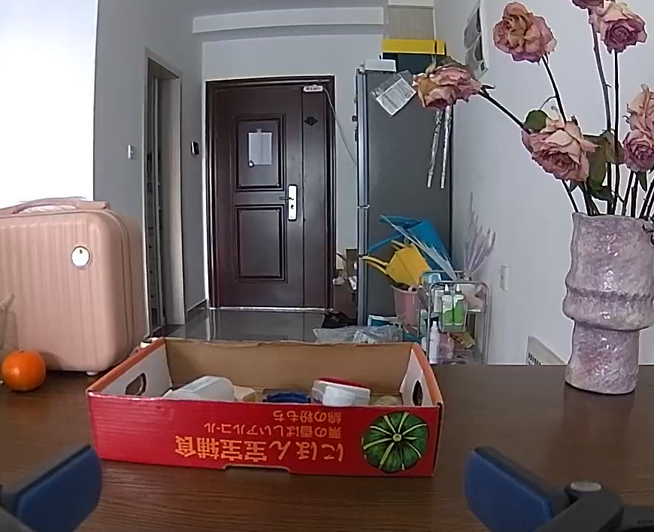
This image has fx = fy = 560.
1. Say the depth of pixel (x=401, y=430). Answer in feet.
approx. 1.5ft
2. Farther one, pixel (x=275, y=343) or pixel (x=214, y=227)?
pixel (x=214, y=227)
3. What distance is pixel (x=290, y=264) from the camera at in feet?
approx. 16.8ft
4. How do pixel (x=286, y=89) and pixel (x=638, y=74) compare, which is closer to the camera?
pixel (x=638, y=74)
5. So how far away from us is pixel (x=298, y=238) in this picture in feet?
approx. 16.7ft
